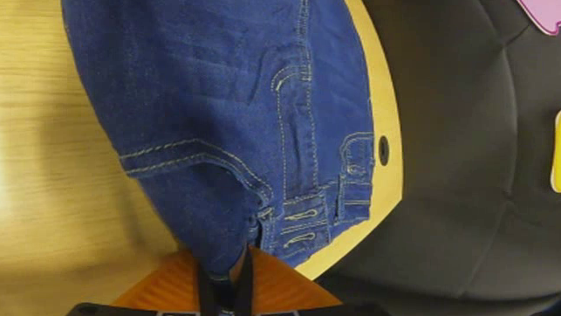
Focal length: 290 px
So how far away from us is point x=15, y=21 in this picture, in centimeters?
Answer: Around 7.3 centimeters.
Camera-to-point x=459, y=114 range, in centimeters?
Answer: Around 39.6 centimeters.
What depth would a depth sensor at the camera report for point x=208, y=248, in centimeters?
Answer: Around 12.6 centimeters.
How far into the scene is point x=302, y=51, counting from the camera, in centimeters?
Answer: Around 22.2 centimeters.
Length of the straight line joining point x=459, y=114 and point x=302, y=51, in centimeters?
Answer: Around 33.6 centimeters.
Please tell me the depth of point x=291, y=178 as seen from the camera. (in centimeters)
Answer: Around 21.0 centimeters.
